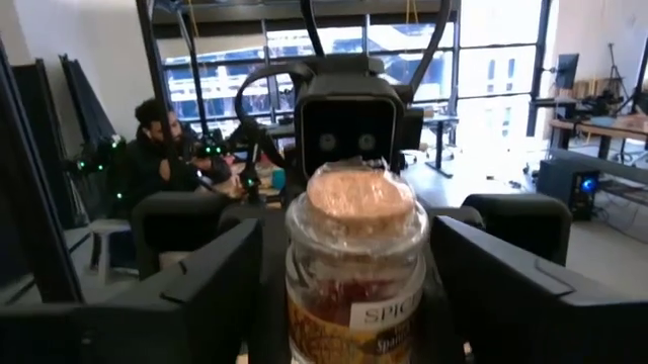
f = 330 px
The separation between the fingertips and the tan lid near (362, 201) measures 0.034m.
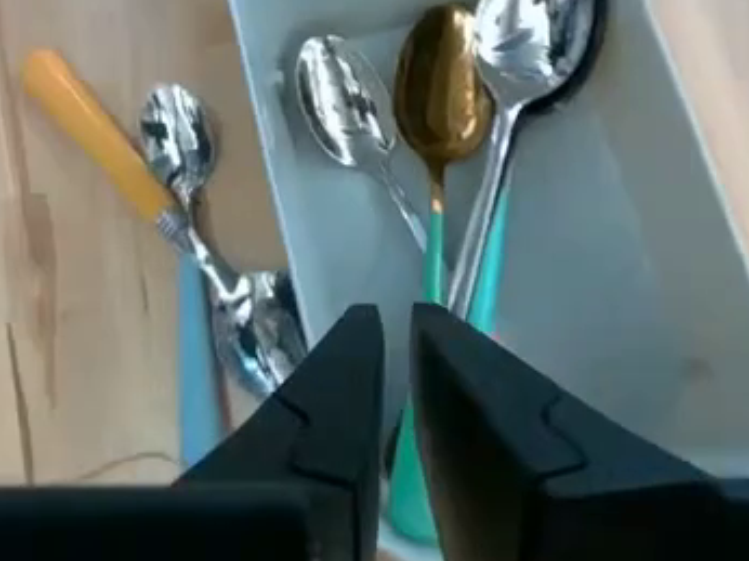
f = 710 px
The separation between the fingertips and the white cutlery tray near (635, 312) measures 0.186m.
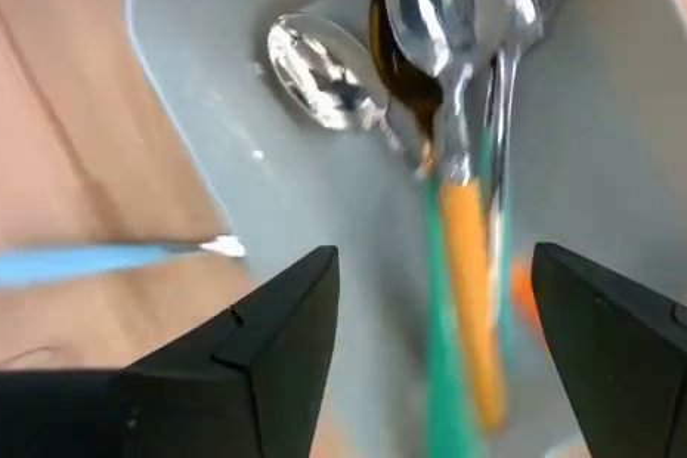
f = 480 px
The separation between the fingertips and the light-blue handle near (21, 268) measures 0.232m.
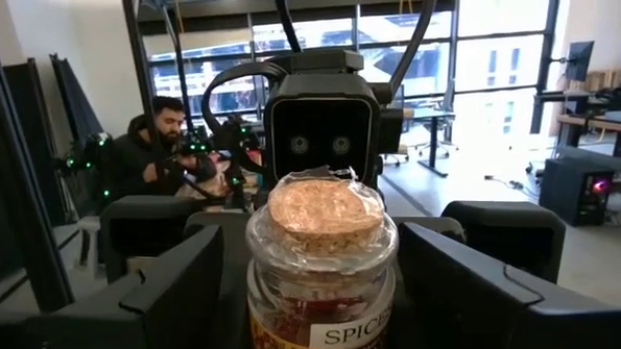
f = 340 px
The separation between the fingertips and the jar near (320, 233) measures 0.036m.
